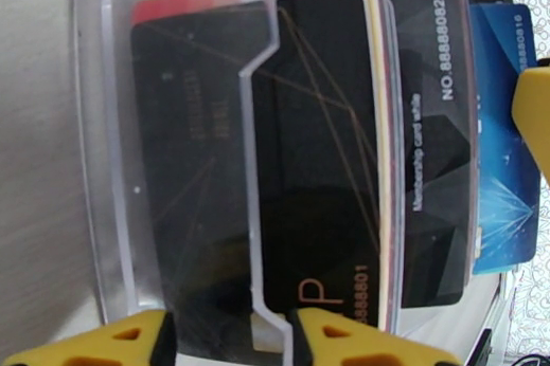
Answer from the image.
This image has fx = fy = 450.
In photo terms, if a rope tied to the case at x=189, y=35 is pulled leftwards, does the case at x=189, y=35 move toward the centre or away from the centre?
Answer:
away from the centre
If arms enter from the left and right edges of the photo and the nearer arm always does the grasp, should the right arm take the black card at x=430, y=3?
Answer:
yes
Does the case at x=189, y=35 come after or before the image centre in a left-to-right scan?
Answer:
before
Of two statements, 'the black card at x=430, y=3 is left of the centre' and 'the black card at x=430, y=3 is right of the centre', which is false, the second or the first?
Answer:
the first
